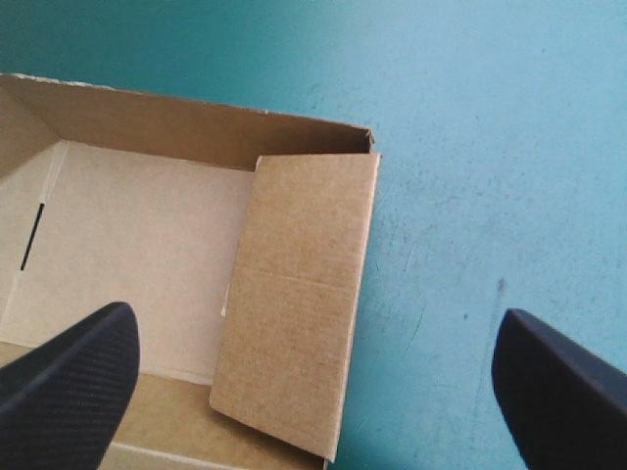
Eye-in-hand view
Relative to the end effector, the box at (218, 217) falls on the left.
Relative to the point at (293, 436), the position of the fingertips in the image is higher.
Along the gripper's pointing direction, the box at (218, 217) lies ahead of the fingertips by 0.278 metres.
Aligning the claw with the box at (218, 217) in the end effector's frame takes 0.081 metres to the left and 0.076 metres down.
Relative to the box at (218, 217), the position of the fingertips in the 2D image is lower.
